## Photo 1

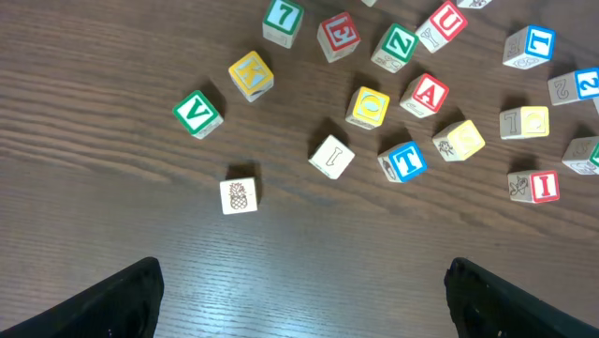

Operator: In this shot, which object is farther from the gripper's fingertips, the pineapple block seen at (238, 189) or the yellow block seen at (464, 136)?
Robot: yellow block
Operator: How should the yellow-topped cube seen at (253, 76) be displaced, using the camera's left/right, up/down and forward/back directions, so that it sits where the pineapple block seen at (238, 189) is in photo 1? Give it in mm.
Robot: left 13, then down 101, then back 2
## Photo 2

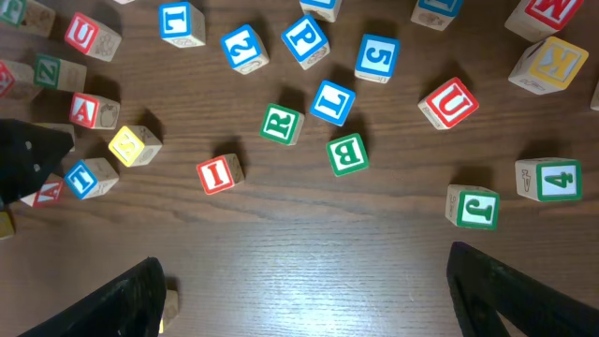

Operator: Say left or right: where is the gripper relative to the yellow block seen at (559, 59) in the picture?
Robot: left
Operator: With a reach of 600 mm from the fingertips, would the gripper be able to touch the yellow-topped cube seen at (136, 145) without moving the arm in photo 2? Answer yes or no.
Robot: yes
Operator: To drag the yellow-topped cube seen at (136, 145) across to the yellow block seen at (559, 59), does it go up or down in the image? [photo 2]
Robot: up
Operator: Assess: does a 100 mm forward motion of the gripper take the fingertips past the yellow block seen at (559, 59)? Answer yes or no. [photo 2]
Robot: no
